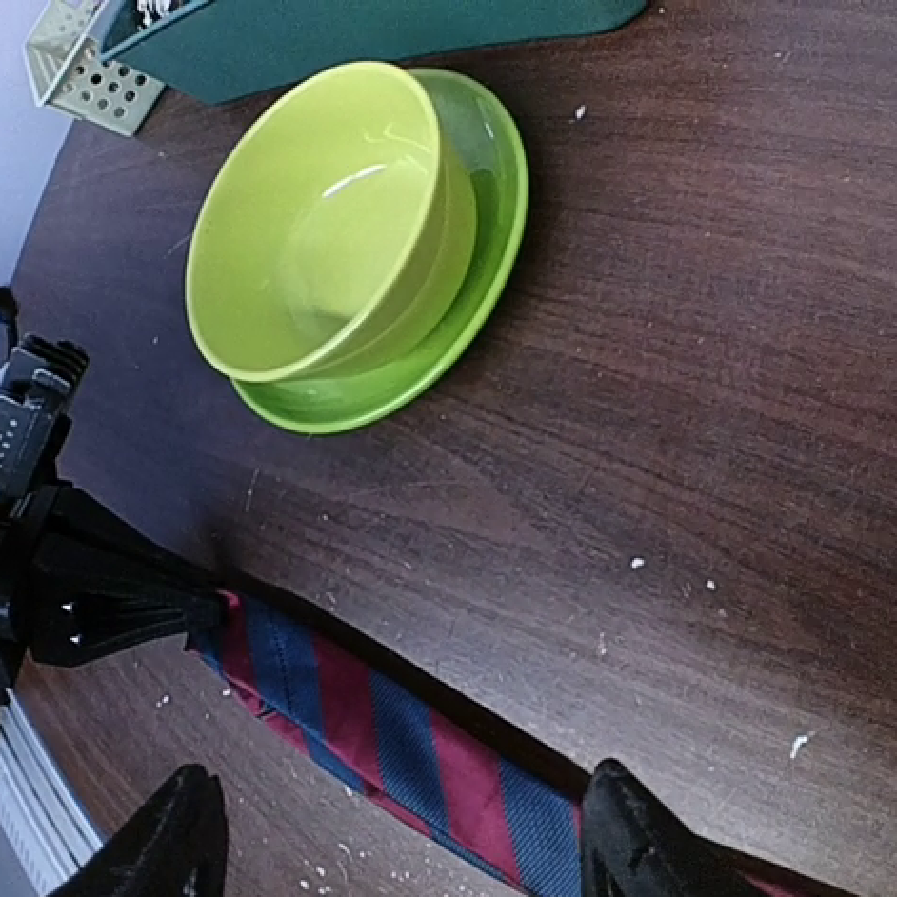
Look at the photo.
> Determine the axial distance between the fingertips and the lime plate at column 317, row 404. Report lengths in cm.
approx. 15.7 centimetres
> Determine the axial distance between the fingertips and the lime bowl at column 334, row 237. Report lengths in cm.
approx. 18.9 centimetres
> Determine the axial distance between the fingertips and the dark green divided tray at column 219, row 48. Report lengths in cm.
approx. 26.2 centimetres
